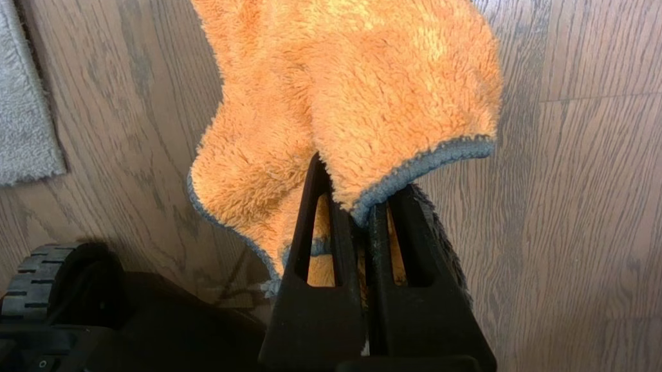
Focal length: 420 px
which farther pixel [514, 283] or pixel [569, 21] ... Pixel [514, 283]
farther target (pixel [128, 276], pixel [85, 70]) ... Pixel [128, 276]
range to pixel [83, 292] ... 47.6 cm
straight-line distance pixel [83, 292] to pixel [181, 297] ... 12.7 cm
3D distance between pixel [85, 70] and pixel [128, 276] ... 27.5 cm
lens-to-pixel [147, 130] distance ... 46.7 cm
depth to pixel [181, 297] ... 56.6 cm
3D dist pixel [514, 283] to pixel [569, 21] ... 31.0 cm
